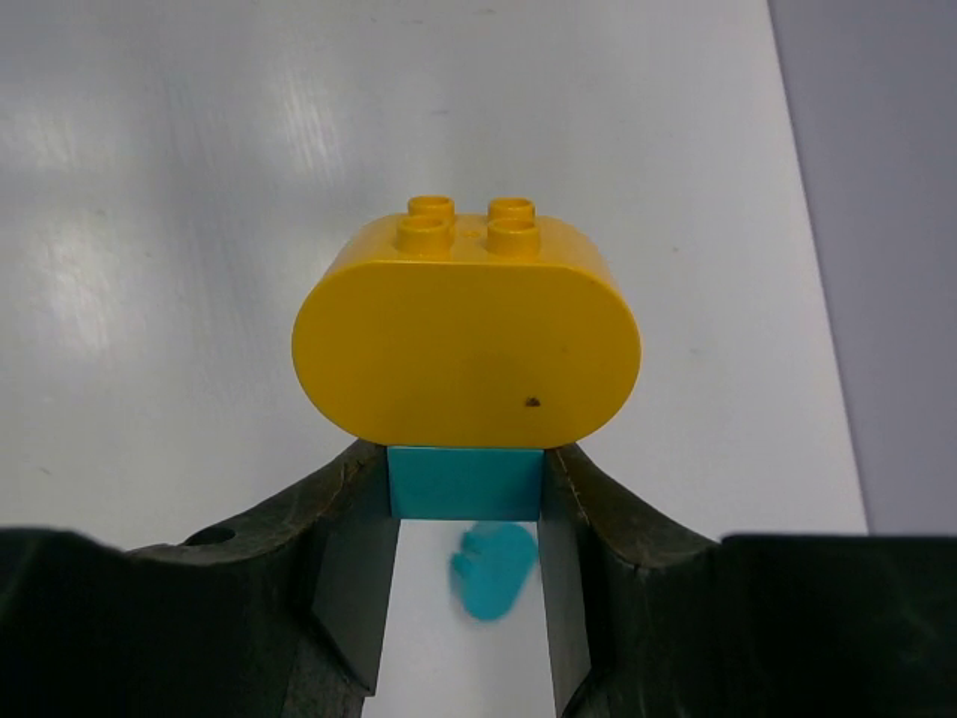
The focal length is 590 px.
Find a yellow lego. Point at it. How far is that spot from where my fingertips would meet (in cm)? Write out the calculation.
Where the fingertips would meet: at (468, 428), depth ≈ 14.9 cm
Yellow lego: at (453, 329), depth ≈ 10.2 cm
Forward = object depth - fingertip depth = 10.2 - 14.9 = -4.7 cm
Right of the fingertips ≈ -0.1 cm
Down from the fingertips ≈ -2.3 cm
Distance = sqrt(forward^2 + right^2 + down^2) = sqrt((-4.7)^2 + (-0.1)^2 + (-2.3)^2) = 5.2 cm
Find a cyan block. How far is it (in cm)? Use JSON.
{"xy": [453, 485], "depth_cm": 12.3}
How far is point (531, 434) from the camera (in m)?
0.115
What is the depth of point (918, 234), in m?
0.430
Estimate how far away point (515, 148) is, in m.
0.423
